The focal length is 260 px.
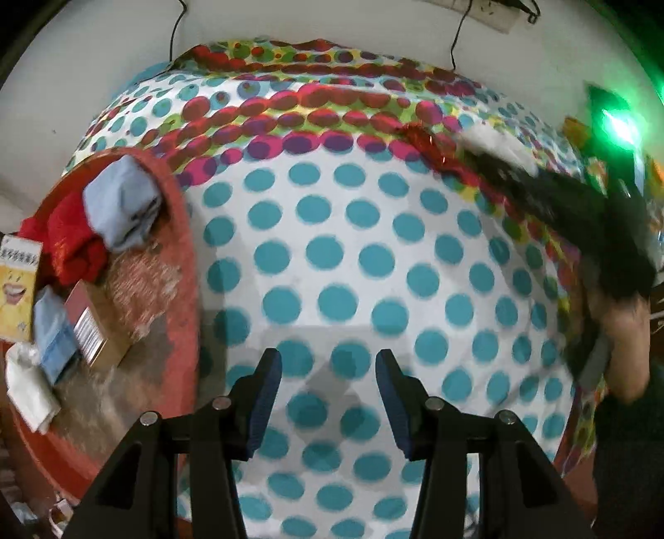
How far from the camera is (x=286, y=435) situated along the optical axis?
135 millimetres

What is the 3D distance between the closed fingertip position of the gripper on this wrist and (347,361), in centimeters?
2.4

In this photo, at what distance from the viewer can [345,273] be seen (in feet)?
0.532

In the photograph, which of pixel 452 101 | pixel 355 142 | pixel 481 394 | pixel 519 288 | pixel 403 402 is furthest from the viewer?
pixel 452 101

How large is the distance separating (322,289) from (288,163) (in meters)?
0.106

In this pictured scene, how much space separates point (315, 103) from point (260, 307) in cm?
20.0

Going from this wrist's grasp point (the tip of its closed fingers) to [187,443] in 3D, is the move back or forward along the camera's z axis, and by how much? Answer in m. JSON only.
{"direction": "back", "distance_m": 0.069}

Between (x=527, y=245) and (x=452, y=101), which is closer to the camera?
(x=527, y=245)

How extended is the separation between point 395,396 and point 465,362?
9.8cm

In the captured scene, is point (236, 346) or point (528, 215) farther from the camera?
point (528, 215)

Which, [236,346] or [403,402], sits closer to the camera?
[403,402]

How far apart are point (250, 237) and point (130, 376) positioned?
0.136 meters

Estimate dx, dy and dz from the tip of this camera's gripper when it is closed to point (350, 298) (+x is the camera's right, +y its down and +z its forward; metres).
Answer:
(0.015, -0.028, 0.028)

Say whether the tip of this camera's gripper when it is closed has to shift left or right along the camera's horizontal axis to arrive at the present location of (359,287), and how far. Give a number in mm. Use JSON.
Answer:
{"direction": "right", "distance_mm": 20}

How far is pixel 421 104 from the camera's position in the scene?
0.645ft

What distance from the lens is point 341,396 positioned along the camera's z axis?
14.3 cm

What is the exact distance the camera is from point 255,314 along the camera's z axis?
153mm

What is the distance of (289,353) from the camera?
148 millimetres

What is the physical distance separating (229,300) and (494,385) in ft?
0.633

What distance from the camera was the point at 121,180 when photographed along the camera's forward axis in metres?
0.125

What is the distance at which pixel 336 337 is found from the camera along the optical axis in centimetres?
15.2

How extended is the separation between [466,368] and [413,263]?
3.23 inches

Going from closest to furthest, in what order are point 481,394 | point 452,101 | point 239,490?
point 239,490
point 481,394
point 452,101

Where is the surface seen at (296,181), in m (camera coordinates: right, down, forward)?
(-0.024, -0.079, 0.179)

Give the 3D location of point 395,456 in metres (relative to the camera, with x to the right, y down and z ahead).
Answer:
(0.043, 0.108, 0.133)

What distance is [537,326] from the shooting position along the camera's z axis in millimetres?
158

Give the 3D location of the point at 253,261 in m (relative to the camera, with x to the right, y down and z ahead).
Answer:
(-0.049, -0.016, 0.162)
